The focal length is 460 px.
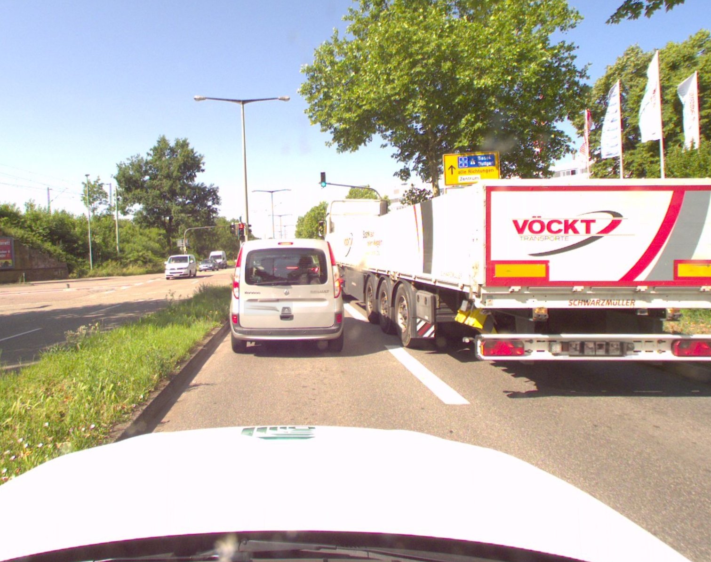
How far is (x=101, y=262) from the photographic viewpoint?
4380 cm

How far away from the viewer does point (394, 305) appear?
8.41 m

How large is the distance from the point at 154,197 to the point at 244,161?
47.7 metres

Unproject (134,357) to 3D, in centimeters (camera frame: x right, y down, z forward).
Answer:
(-270, 93, 524)

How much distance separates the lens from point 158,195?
65214mm

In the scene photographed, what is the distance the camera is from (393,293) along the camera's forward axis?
8348 millimetres

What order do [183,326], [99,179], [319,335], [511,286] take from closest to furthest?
[511,286] < [319,335] < [183,326] < [99,179]

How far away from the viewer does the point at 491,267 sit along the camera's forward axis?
4751 mm

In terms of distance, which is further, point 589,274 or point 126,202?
point 126,202

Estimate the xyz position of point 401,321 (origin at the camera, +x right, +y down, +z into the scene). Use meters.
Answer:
(0.70, 0.65, 7.94)

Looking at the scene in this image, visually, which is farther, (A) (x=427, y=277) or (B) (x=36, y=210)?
(B) (x=36, y=210)

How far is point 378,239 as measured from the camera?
9.12 m

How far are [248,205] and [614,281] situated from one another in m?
21.9

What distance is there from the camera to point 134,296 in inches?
775

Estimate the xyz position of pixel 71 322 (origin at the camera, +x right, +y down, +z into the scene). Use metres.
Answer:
(-7.61, 1.13, 11.18)

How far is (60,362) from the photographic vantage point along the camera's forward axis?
507 centimetres

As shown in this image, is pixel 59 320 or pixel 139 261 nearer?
pixel 59 320

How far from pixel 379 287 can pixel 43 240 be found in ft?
143

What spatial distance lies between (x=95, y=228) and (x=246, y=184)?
3278 centimetres

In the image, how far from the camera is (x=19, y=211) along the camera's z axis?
4151 cm

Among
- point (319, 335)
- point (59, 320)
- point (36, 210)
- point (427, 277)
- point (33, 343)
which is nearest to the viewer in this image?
point (427, 277)

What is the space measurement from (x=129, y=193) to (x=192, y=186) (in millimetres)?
10054

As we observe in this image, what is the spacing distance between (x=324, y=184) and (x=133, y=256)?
3231 cm
